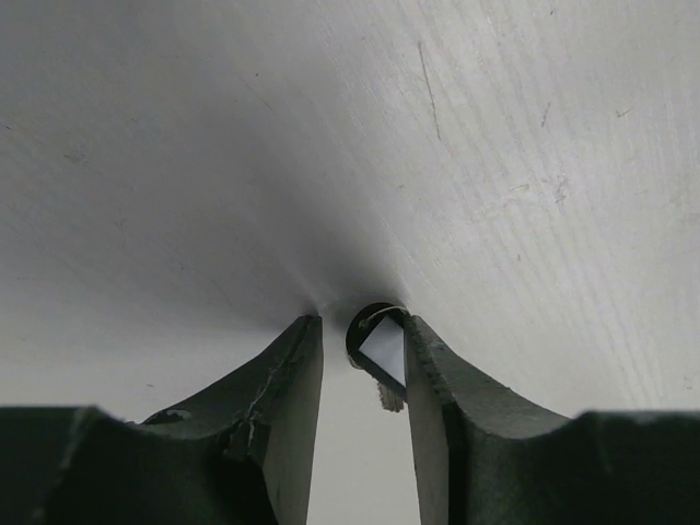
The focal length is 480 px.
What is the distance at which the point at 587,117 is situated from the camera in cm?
11.8

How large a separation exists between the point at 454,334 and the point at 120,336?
4.25 inches

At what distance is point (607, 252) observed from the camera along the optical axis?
151 millimetres

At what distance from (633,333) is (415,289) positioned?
0.330ft

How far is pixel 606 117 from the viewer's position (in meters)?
0.118

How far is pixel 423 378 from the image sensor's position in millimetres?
92

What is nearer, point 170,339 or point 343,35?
point 343,35

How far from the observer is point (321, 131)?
0.362ft

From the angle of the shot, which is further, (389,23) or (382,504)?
(382,504)

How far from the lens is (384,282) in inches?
5.73

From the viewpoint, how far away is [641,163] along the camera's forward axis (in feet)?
0.425

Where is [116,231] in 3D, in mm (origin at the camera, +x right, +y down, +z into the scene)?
(-58, -8, 120)

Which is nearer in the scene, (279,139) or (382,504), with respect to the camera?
(279,139)

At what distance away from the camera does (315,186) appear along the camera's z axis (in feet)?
0.393

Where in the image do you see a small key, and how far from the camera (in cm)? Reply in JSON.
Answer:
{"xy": [384, 351], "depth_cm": 15.5}

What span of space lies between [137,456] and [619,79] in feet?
0.413

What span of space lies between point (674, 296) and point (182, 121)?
177mm

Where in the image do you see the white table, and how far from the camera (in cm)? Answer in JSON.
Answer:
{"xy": [553, 164], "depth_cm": 12.6}

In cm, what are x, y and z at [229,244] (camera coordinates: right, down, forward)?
(-3.2, -0.5, 12.7)
